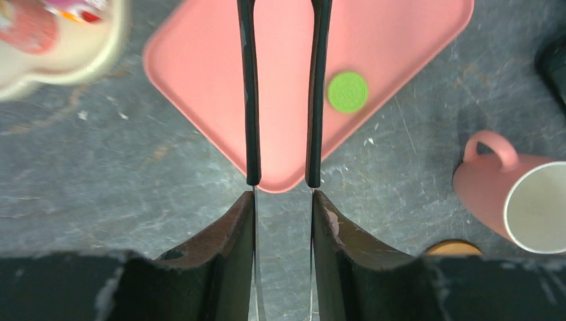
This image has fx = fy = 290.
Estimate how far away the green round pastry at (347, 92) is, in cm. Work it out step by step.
Actual size ≈ 4.3 cm
Edges: (347, 71), (347, 112)
Size in pixels = 112 - 71 = 41 px
Distance = focal length · actual size / size in pixels = 290 · 4.3 / 41 = 30.4 cm
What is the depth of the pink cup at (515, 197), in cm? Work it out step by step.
Actual size ≈ 7.4 cm
Edges: (500, 235), (533, 156)
Size in pixels = √((533 - 500)² + (235 - 156)²) = 86 px
Distance = focal length · actual size / size in pixels = 290 · 7.4 / 86 = 25.0 cm
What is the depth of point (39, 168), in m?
0.342
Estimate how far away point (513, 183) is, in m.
0.237
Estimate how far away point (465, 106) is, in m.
0.325
